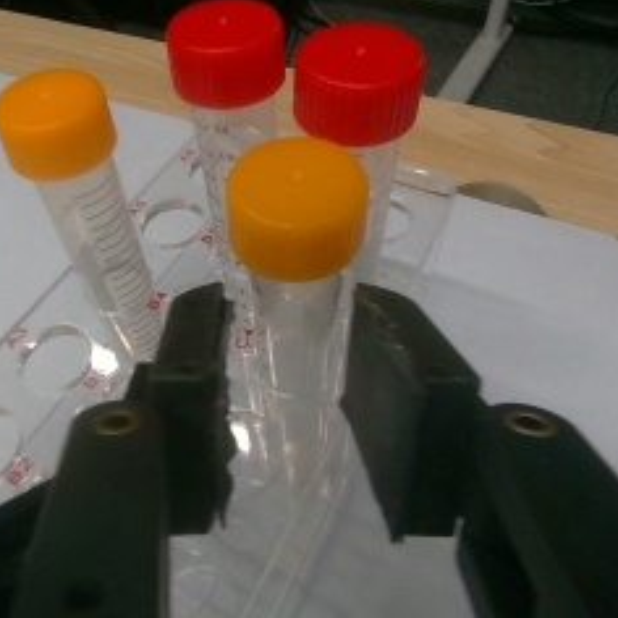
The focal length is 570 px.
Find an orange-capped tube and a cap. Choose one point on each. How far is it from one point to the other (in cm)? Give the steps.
Orange-capped tube: pixel (53, 121), depth: about 9.8 cm
Cap: pixel (226, 61), depth: about 9.5 cm
Difference across the image: about 3.1 cm
Depth difference = 9.8 - 9.5 = 0.3 cm
Distance = sqrt(difference across the image^2 + depth difference^2) = sqrt(3.1^2 + 0.3^2) = 3.1 cm
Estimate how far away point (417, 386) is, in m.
0.073
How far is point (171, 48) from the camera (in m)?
0.099
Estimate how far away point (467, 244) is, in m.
0.230
